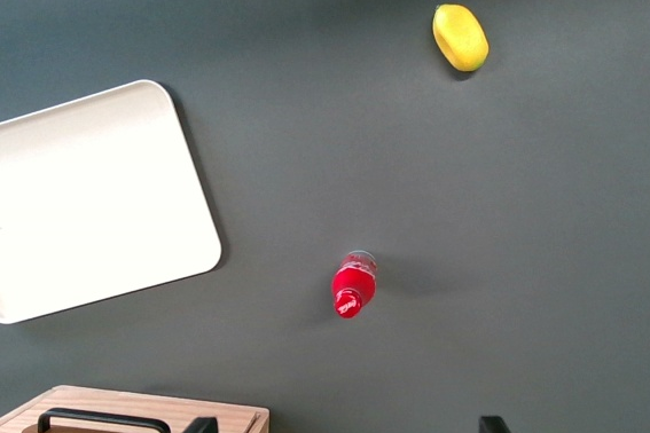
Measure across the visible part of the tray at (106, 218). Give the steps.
Actual size ≈ 26.7 cm
Opposite edges: (62, 104), (113, 296)
Size in the image = √((113 − 62)² + (296 − 104)²) = 199 px
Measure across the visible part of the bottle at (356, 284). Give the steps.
Actual size ≈ 5.0 cm
Opposite edges: (333, 283), (375, 286)
Size in the image = √((375 − 333)² + (286 − 283)²) = 42 px
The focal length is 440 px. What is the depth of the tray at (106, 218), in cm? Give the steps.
Distance from the camera = focal length × actual size ÷ size in the image = 440 × 26.7 ÷ 199 = 59.0 cm
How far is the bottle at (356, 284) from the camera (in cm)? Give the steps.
Distance from the camera = focal length × actual size ÷ size in the image = 440 × 5.0 ÷ 42 = 52.4 cm
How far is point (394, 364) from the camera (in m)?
0.647
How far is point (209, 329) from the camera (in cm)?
64.2
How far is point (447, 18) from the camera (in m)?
0.515
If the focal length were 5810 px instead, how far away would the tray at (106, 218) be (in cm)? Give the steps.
Distance from the camera = focal length × actual size ÷ size in the image = 5810 × 26.7 ÷ 199 = 779.5 cm
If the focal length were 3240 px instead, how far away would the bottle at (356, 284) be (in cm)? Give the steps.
Distance from the camera = focal length × actual size ÷ size in the image = 3240 × 5.0 ÷ 42 = 385.7 cm
